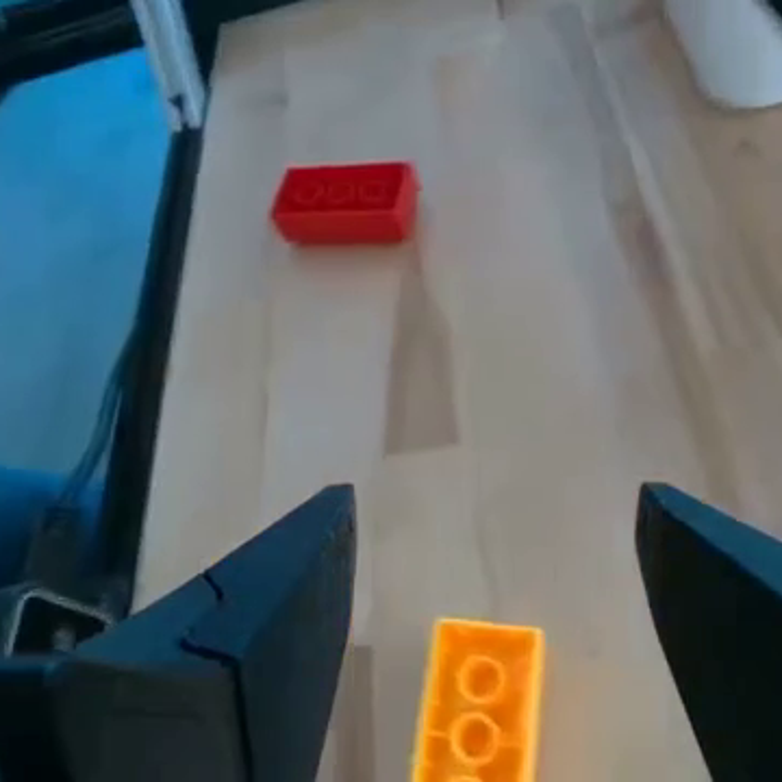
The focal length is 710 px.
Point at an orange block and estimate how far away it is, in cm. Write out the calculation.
Location: (478, 709)
Endpoints: (422, 698), (536, 711)
Size in the image = sqrt((536 - 422)^2 + (711 - 698)^2) = 115 px
True size: about 3.2 cm
Depth = focal length * true size / size in the image = 710 * 3.2 / 115 = 19.8 cm
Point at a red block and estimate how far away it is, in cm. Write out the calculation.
Location: (344, 205)
Endpoints: (274, 204), (415, 204)
Size in the image = 415 - 274 = 141 px
True size: about 6.8 cm
Depth = focal length * true size / size in the image = 710 * 6.8 / 141 = 34.2 cm
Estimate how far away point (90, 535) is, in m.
0.273
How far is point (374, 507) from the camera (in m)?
0.260
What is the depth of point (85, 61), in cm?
48.8
